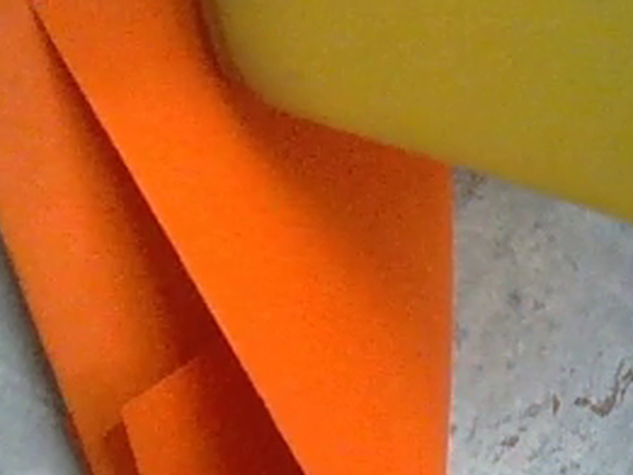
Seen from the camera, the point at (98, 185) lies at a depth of 7.0 centimetres.
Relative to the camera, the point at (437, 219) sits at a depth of 9.1 centimetres.
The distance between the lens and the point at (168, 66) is 7.3 centimetres.
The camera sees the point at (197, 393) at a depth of 7.5 centimetres.
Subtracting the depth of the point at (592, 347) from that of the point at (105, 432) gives -4.8 centimetres.
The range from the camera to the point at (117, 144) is 7.0 centimetres.
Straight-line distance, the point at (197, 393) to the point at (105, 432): 0.8 centimetres.
